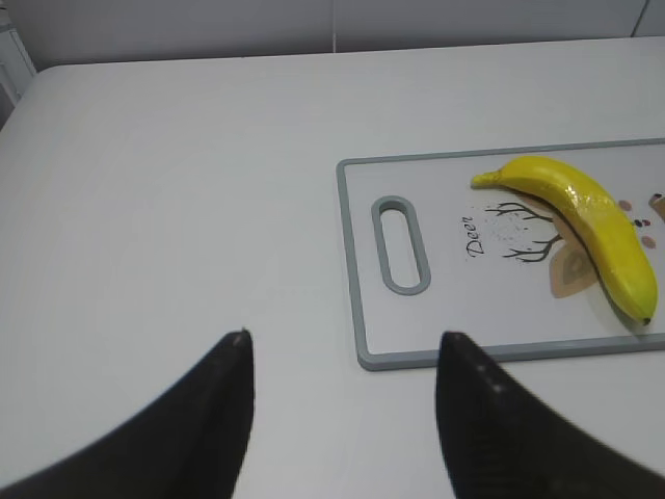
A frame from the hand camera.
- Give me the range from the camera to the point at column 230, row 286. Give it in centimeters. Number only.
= 42.3
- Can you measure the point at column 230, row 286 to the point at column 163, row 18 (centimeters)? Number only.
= 39.8
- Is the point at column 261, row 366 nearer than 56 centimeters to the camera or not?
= Yes.
